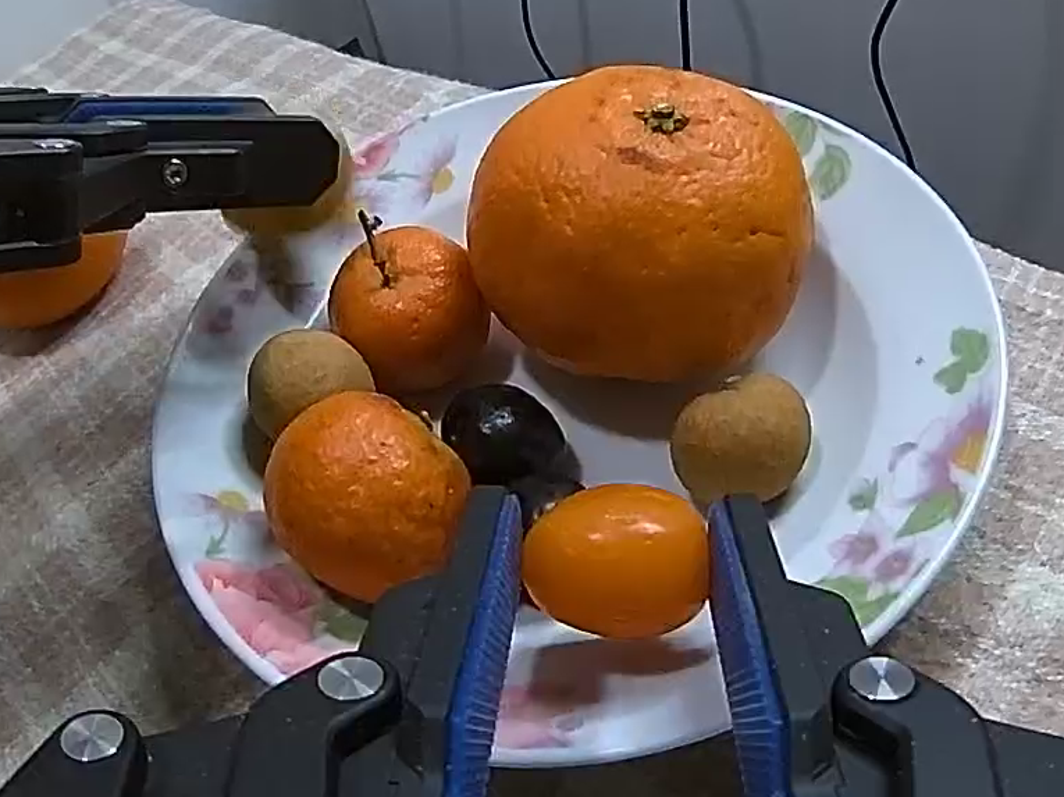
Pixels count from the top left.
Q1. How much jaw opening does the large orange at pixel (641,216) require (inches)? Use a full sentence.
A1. The width across the large orange at pixel (641,216) works out to 2.7 in.

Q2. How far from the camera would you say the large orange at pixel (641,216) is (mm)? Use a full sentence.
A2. The z-distance from the camera to the large orange at pixel (641,216) is 155 mm.

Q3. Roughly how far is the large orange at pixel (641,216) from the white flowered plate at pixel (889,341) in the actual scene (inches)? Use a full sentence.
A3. The distance of the large orange at pixel (641,216) from the white flowered plate at pixel (889,341) is about 2.3 in.

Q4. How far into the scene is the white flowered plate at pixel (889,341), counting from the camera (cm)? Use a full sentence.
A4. From where the picture was taken, the white flowered plate at pixel (889,341) is about 17.0 cm away.

